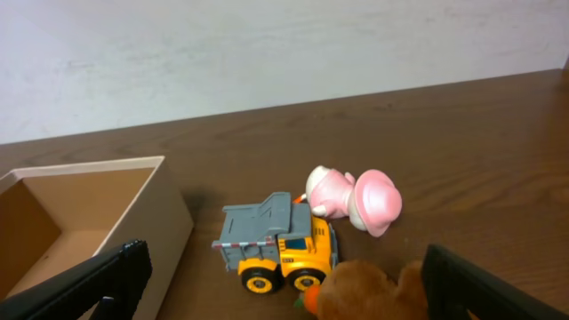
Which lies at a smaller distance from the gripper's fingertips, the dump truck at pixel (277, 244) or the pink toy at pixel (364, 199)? the dump truck
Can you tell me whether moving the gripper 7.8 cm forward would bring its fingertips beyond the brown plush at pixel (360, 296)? yes
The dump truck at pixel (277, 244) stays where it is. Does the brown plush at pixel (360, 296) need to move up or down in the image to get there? up
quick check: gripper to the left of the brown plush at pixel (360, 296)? yes
